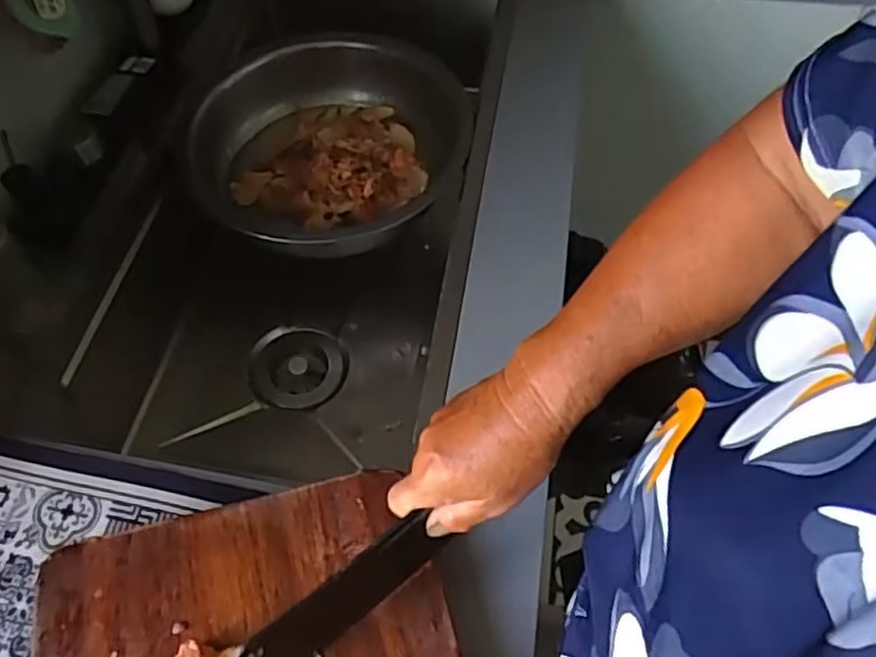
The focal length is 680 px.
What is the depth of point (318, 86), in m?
0.773
